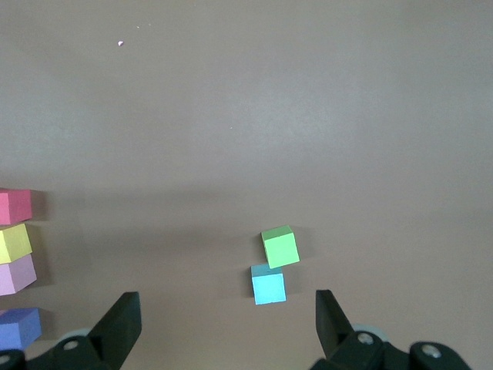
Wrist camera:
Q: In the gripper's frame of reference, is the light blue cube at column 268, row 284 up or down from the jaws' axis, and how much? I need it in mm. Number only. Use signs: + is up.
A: -182
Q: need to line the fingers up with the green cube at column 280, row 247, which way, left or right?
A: right
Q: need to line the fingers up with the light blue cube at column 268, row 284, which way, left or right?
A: right
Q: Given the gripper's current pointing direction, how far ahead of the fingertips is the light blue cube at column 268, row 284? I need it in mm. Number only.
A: 404
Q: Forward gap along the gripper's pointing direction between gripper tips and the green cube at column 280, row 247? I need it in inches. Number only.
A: 15.7
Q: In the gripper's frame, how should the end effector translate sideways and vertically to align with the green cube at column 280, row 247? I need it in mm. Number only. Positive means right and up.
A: 77, -104
